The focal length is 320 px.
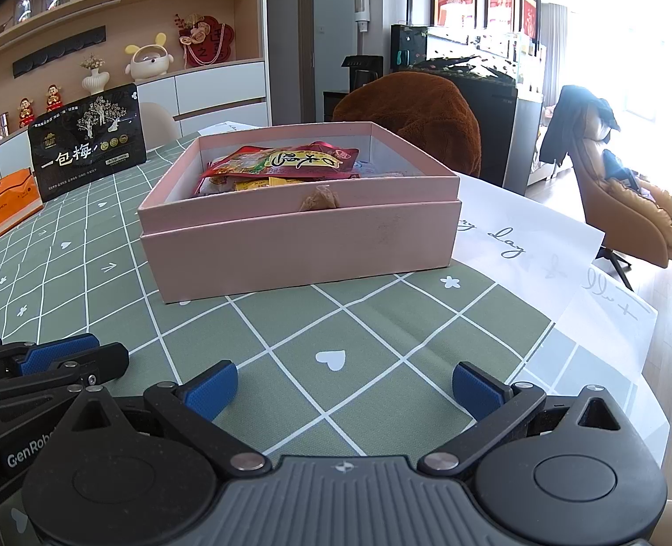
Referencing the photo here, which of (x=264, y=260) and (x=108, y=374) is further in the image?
(x=264, y=260)

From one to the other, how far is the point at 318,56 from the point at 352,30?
62.7cm

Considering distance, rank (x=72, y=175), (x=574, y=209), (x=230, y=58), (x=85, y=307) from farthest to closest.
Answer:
(x=574, y=209) > (x=230, y=58) > (x=72, y=175) > (x=85, y=307)

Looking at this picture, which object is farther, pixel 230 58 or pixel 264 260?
pixel 230 58

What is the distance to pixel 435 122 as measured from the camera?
820 millimetres

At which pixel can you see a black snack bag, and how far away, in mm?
[89, 149], 459 mm

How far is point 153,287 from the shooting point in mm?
218

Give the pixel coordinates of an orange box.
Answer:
(10, 201)

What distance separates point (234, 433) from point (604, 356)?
0.22 metres

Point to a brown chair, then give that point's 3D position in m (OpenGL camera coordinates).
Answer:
(415, 117), at (0.232, 0.461, -0.877)

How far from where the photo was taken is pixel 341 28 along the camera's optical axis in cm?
226.0

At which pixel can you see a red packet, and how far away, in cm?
(287, 159), 26.2 cm

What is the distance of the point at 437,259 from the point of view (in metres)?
0.23

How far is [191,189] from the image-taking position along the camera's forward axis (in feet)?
0.92

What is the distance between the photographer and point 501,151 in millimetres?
1704

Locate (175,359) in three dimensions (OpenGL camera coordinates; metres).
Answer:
(-0.090, -0.048, -0.165)

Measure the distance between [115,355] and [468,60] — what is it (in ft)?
7.94

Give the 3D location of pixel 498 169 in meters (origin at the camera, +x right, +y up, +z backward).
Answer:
(0.992, 0.644, -1.774)

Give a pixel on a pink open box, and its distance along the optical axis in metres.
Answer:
(296,250), 0.199 metres

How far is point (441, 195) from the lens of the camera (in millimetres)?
199

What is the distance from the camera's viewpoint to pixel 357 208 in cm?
19.1

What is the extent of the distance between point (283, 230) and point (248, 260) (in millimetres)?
29
